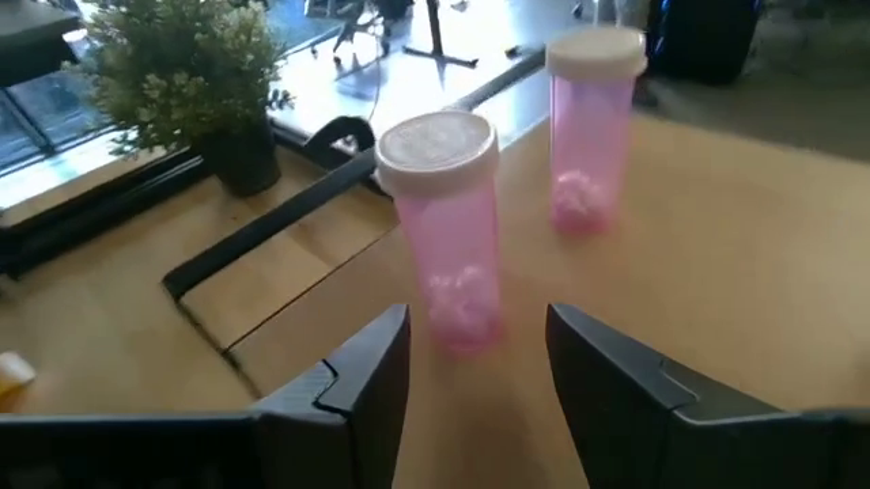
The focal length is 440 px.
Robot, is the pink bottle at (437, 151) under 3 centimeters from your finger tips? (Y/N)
N
